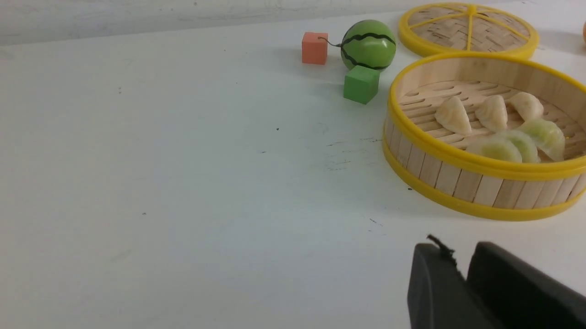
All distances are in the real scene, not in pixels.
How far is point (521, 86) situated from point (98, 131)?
51.8cm

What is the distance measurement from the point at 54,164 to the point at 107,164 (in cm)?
5.9

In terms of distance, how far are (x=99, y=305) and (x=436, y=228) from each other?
0.297 meters

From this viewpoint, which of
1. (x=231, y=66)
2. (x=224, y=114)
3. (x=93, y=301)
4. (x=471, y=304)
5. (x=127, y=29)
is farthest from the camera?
(x=127, y=29)

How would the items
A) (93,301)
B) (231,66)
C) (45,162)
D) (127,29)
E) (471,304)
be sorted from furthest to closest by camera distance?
(127,29) > (231,66) > (45,162) > (93,301) > (471,304)

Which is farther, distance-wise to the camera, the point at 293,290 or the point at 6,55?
the point at 6,55

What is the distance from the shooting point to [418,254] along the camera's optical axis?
0.360 ft

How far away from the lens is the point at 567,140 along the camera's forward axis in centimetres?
43.7

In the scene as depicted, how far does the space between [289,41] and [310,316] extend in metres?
0.496

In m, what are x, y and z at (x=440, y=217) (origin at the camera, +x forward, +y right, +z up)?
(0.396, 0.139, -0.046)

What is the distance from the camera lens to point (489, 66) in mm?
512

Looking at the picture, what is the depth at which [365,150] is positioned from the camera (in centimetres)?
47.3

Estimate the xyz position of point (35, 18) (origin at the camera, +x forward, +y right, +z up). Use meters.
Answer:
(0.702, -0.440, 0.256)

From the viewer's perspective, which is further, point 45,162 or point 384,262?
point 45,162

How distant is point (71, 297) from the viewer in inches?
13.28

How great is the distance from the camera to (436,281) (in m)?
0.095

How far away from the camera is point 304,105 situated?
546mm

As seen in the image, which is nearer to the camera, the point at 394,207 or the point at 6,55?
the point at 394,207

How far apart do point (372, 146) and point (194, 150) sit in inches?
8.13

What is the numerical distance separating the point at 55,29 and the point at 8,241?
483 mm

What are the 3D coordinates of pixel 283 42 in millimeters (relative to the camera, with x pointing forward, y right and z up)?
(689, -20, 212)

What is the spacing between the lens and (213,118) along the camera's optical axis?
52.8 centimetres

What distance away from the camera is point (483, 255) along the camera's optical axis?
106mm
